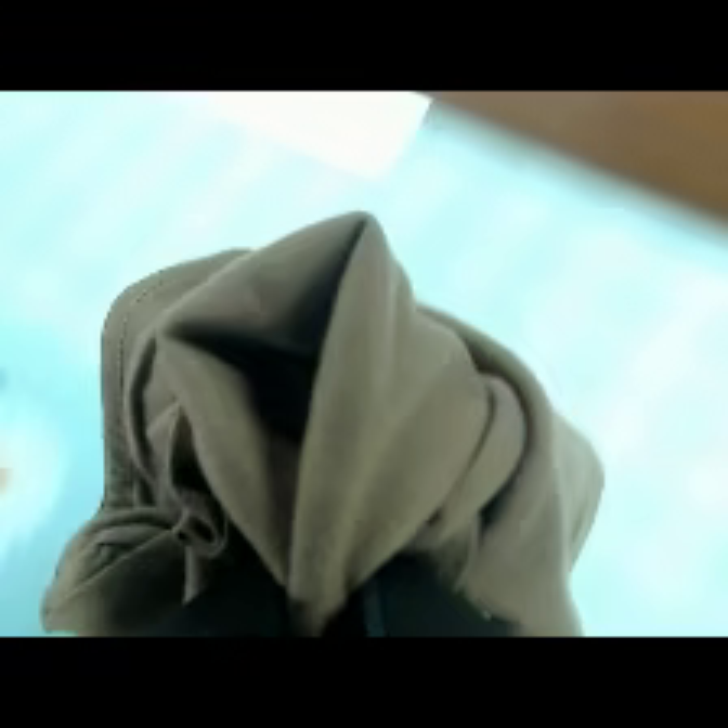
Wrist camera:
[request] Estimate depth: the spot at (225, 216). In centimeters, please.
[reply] 63.4 centimeters.
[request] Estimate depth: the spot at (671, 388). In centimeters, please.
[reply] 54.0 centimeters.
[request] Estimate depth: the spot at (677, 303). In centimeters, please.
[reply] 56.3 centimeters.
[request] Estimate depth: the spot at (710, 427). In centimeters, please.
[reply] 52.5 centimeters.
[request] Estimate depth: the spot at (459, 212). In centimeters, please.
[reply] 61.9 centimeters.
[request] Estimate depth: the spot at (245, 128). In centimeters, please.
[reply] 66.4 centimeters.
